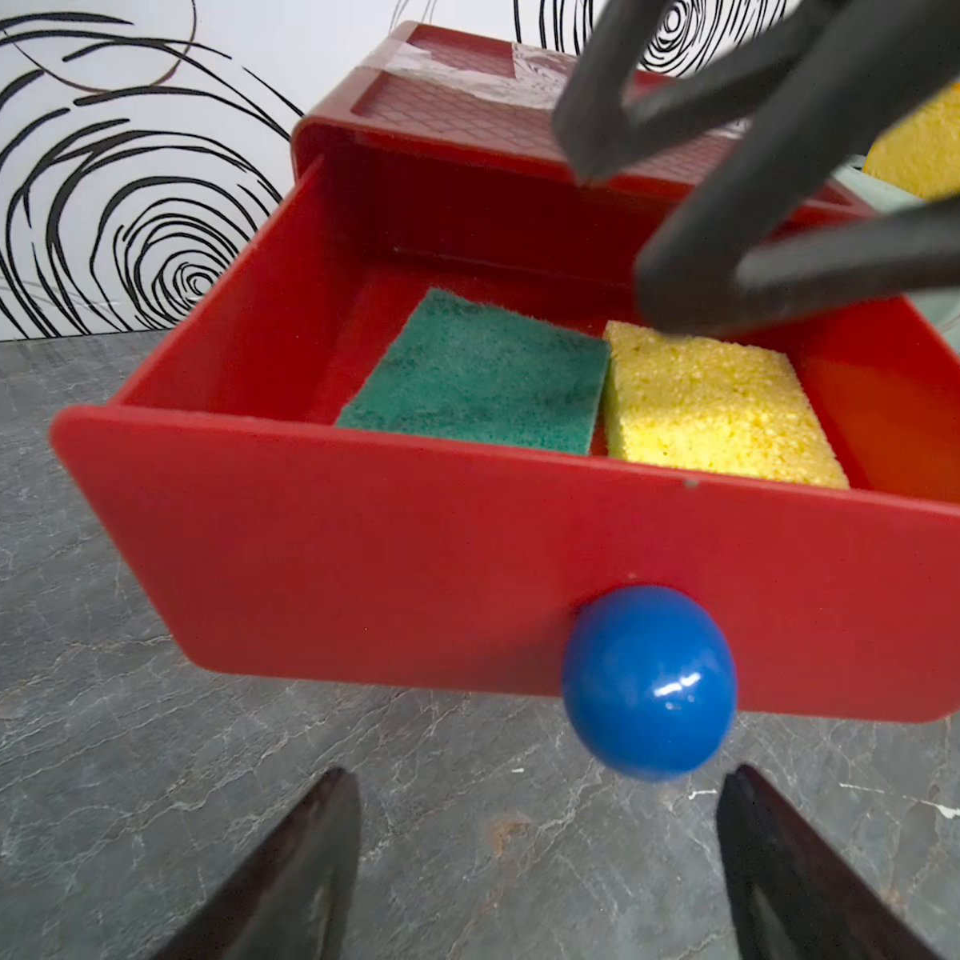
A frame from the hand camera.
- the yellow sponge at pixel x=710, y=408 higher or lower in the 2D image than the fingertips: higher
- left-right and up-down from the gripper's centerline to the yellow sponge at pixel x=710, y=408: right by 2 in and up by 1 in
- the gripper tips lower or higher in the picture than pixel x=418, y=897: higher
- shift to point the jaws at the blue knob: right by 1 in and up by 1 in
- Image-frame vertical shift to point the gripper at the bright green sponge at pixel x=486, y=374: up
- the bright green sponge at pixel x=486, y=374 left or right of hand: left
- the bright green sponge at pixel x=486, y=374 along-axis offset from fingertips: 4 in
